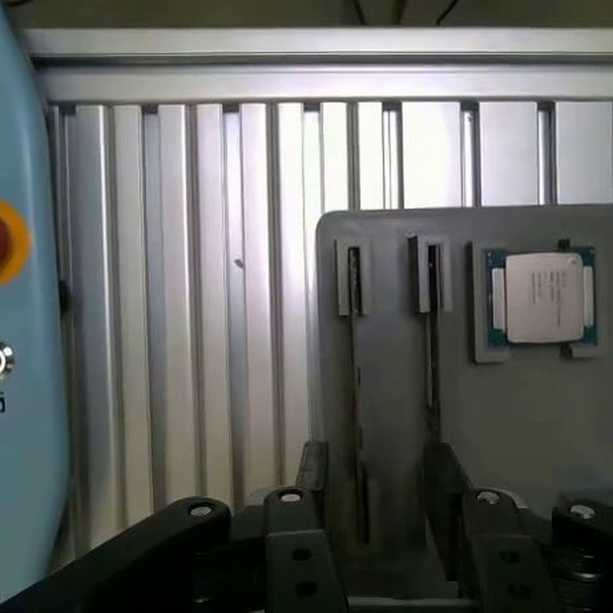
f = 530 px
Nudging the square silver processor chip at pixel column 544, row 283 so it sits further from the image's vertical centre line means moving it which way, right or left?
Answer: Right.
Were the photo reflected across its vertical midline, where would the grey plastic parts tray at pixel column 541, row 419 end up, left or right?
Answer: Left.
